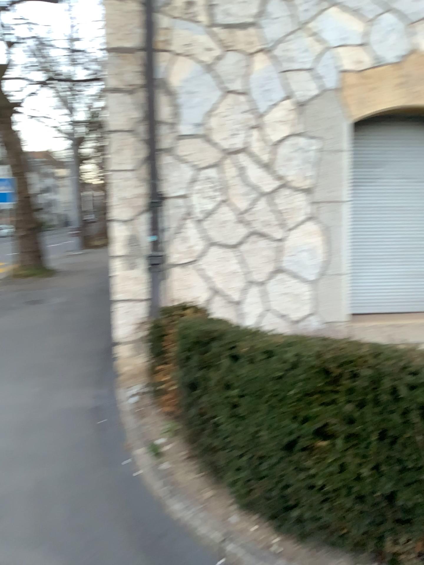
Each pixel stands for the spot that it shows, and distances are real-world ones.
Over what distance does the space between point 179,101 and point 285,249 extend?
5.22ft

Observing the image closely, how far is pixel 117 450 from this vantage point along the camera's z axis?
3.09 meters

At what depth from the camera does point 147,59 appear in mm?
3914

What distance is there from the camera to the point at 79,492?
8.69ft

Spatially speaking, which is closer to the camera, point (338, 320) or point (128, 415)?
point (128, 415)

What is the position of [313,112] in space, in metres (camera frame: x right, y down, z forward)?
(0.93, -1.48, 4.22)

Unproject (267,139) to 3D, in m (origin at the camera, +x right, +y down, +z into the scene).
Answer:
(0.50, -1.22, 4.15)

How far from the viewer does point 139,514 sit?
2391mm

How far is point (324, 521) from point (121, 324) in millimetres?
2526

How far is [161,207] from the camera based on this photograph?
13.3 ft

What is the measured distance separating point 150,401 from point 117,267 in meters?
1.31

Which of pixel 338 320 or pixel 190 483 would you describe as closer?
pixel 190 483

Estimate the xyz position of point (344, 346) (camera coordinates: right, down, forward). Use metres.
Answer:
(0.58, 0.31, 2.03)

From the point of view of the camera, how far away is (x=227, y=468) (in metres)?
2.15

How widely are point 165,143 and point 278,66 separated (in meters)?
1.21

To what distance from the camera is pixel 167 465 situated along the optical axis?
2.72 meters

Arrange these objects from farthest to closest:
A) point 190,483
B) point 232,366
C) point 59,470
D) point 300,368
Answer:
point 59,470 > point 190,483 > point 232,366 > point 300,368

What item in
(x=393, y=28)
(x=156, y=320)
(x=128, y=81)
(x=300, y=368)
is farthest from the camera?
(x=393, y=28)

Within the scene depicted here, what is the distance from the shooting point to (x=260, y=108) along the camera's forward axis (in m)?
4.12

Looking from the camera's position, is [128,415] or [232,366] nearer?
[232,366]

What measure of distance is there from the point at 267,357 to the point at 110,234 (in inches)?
91.3

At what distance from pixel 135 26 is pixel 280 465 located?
139 inches

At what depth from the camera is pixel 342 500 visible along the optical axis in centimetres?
180
